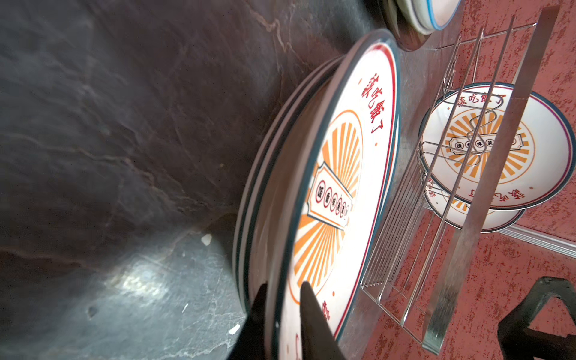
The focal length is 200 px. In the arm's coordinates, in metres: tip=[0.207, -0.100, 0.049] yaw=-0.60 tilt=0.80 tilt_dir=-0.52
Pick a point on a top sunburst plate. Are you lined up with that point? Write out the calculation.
Top sunburst plate: pixel (343, 140)
Spot straight below the gripper: (231, 247)
Gap right in the picture ≈ 0.078 m
Gap up in the picture ≈ 0.052 m
Picture right, in the arm's axes = (cos(yaw), sin(yaw)) = (cos(-0.60), sin(-0.60)) = (0.825, -0.565)
Picture up, in the arm's axes = (-sin(yaw), cos(yaw)) = (0.565, 0.825)
Move = gap right × picture right + gap up × picture up = 0.078 × (0.825, -0.565) + 0.052 × (0.565, 0.825) = (0.094, -0.001) m
Goal = tip + move = (0.207, -0.100) + (0.094, -0.001) = (0.301, -0.101) m
Distance to move = √(0.094² + (-0.001)²) = 0.094 m
Lined up (within 0.02 m)? 0.094 ≥ 0.02, so no
